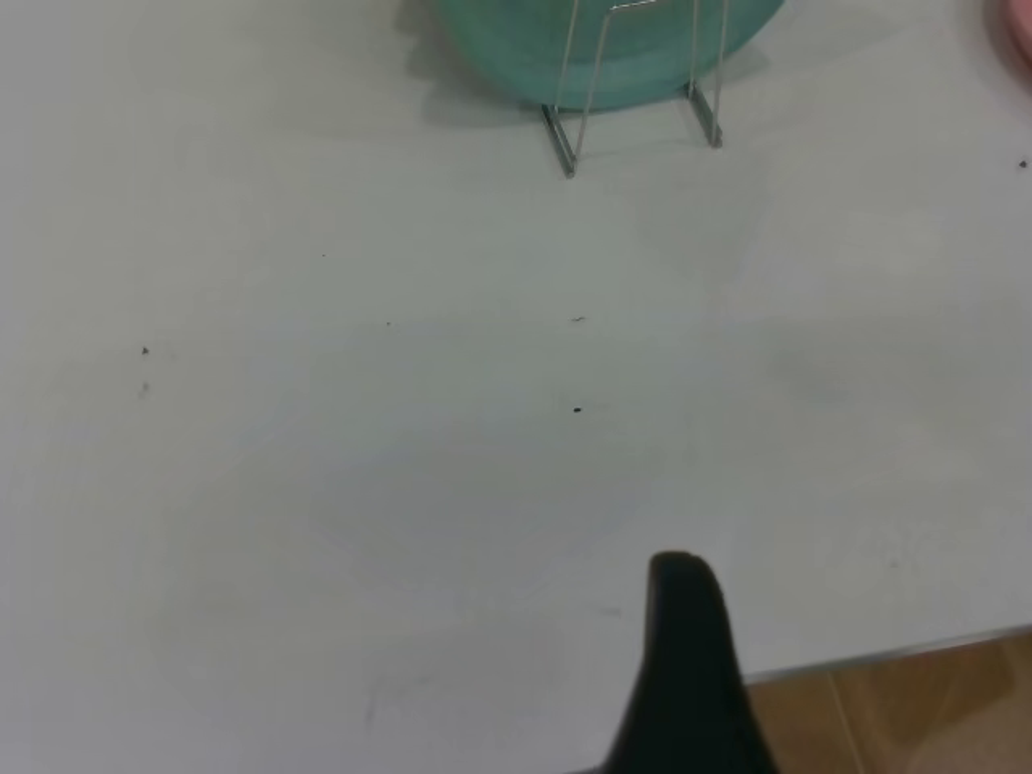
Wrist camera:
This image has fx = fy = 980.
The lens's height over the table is 42.4cm.
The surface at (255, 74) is 0.0cm above the table.
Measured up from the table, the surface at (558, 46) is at 3.4cm.
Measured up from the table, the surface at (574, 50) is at 2.8cm.
